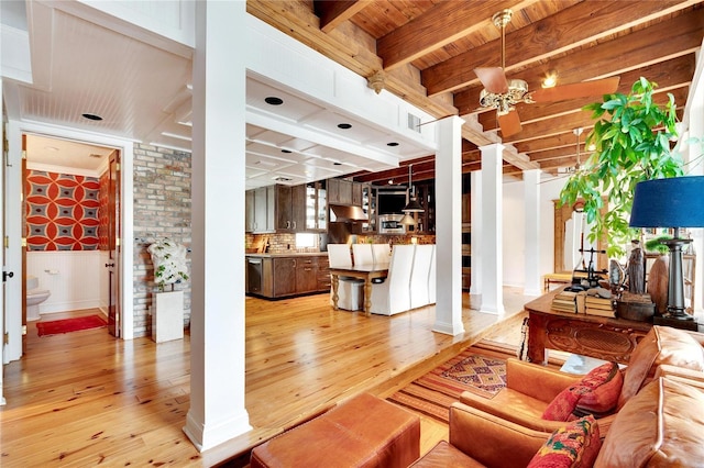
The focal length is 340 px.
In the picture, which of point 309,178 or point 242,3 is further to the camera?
point 309,178

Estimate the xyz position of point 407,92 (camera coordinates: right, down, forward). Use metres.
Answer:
(0.59, -1.50, 3.57)

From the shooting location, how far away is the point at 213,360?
193 centimetres

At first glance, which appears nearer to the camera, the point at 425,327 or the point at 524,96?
the point at 524,96

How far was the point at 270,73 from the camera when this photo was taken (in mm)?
2479

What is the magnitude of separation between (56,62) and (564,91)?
355 cm

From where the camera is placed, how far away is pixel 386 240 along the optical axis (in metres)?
9.16

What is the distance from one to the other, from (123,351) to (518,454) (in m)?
3.74

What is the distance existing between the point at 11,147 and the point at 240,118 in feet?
9.12

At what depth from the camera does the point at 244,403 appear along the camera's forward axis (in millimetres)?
2230

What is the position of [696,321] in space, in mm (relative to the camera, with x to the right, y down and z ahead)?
(1938, 492, 1888)

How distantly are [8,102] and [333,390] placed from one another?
3.61 m

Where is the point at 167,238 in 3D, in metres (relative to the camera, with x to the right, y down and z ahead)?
(-2.28, 0.06, 4.15)

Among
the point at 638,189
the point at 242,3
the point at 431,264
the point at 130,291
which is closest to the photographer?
the point at 638,189

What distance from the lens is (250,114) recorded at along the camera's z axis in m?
3.28

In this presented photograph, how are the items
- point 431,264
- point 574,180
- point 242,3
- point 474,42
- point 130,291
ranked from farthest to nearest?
point 431,264 → point 130,291 → point 474,42 → point 574,180 → point 242,3

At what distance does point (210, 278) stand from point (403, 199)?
296 inches

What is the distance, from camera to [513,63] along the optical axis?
9.95ft

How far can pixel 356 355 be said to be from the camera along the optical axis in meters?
3.36

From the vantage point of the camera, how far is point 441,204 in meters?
4.19

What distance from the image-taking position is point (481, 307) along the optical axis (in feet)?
17.7

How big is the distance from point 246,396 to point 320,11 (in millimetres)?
2994
